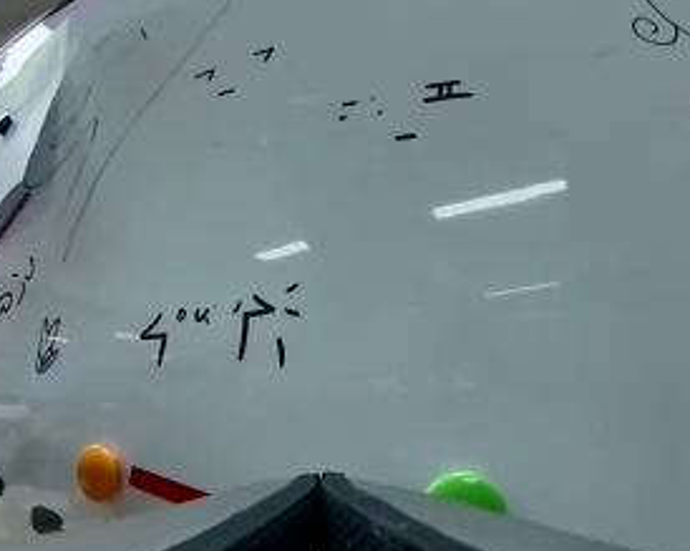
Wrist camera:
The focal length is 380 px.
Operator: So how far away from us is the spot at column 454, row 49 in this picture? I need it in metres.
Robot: 0.188 metres
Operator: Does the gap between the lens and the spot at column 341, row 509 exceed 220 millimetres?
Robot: no
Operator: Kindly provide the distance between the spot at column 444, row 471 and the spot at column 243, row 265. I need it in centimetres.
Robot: 12.7 centimetres
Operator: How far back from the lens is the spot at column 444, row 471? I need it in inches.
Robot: 5.1 inches
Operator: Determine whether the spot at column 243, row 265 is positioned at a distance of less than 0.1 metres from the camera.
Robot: no
